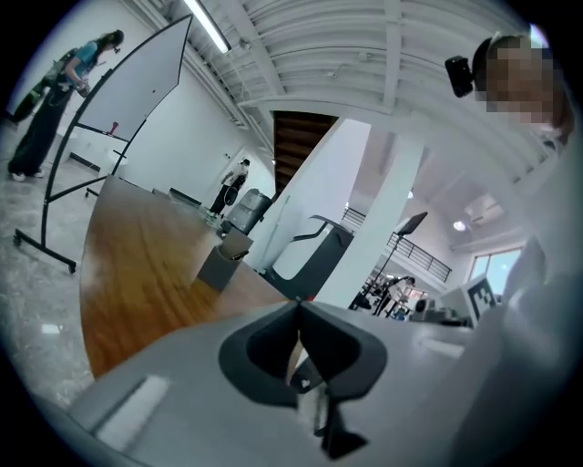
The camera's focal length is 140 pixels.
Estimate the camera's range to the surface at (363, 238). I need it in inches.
That's 33 inches.
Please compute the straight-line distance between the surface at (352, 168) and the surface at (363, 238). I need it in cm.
Straight line: 248 centimeters.
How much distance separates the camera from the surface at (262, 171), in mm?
It's 4128 millimeters away.
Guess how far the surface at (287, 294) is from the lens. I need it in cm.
Looks like 131 centimeters.
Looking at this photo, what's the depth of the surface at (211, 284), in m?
The depth is 0.34 meters.
